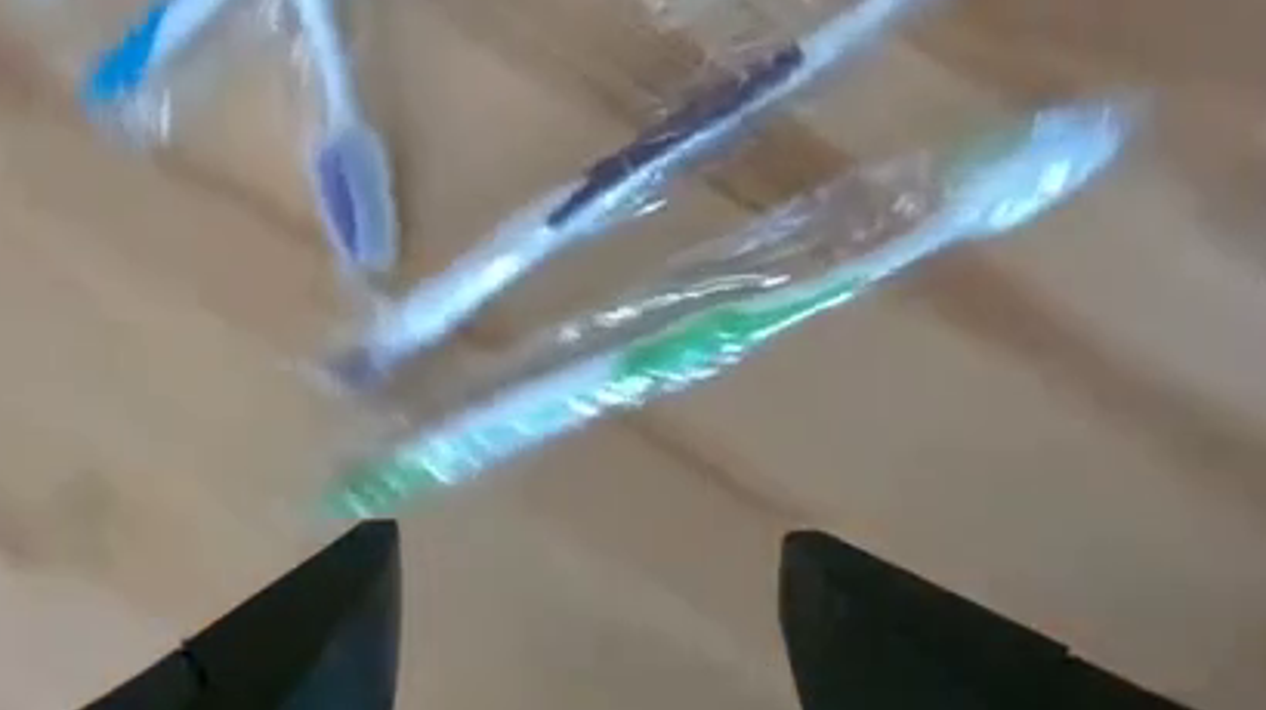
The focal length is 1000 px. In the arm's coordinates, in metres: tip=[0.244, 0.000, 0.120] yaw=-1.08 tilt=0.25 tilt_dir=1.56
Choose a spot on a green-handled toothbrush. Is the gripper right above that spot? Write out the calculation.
Green-handled toothbrush: pixel (724, 334)
Where the gripper would land: (665, 357)
Offset right in the image ≈ 0.013 m
Offset up in the image ≈ 0.005 m
Image right, in the arm's axes = (cos(yaw), sin(yaw)) = (cos(-1.08), sin(-1.08)) = (0.471, -0.882)
Image up, in the arm's axes = (-sin(yaw), cos(yaw)) = (0.882, 0.471)
Move = offset right * image right + offset up * image up = 0.013 * (0.471, -0.882) + 0.005 * (0.882, 0.471) = (0.011, -0.009) m
Target = tip + move = (0.244, 0.000) + (0.011, -0.009) = (0.255, -0.009) m
Distance to move = sqrt(0.011^2 + (-0.009)^2) = 0.014 m
Lined up (within 0.02 m)? 0.014 < 0.02, so yes
